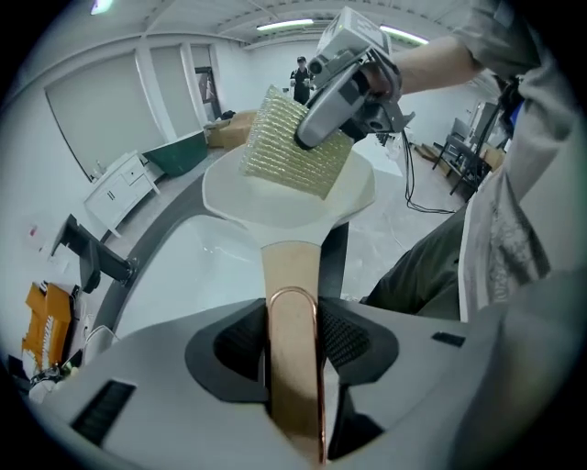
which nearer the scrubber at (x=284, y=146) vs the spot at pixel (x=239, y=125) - The scrubber at (x=284, y=146).
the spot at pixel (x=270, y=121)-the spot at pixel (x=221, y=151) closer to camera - The spot at pixel (x=270, y=121).
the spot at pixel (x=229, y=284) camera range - 9 inches.
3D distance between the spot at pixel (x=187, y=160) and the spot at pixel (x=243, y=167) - 112 inches.
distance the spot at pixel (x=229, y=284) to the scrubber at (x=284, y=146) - 9 inches.
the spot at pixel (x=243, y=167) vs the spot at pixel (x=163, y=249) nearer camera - The spot at pixel (x=243, y=167).
